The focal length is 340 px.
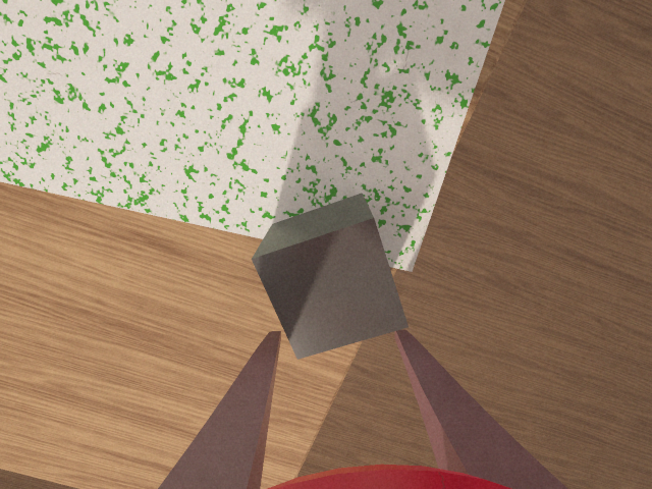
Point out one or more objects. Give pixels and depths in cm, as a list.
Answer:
- block (329, 277): 11.8 cm

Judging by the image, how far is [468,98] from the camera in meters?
0.139

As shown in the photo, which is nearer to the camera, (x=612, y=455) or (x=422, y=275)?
(x=422, y=275)

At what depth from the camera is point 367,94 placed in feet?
0.457

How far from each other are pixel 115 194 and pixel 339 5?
12.5cm

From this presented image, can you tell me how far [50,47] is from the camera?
0.443ft

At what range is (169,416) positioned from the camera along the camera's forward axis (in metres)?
0.198

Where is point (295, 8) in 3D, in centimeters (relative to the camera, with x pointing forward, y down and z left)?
(13.0, -9.1, 1.2)

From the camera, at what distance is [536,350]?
1281mm

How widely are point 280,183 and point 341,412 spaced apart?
1435 mm

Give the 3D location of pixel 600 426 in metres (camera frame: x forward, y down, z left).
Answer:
(1.400, 0.756, -1.142)

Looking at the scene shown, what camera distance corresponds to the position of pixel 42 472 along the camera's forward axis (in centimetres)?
21.5

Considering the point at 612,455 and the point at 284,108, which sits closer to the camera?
the point at 284,108

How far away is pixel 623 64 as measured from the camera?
0.959 meters

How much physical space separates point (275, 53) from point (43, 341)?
19.1cm

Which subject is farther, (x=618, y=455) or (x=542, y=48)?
(x=618, y=455)

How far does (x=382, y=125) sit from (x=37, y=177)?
0.513ft

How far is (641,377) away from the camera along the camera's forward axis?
4.318 ft
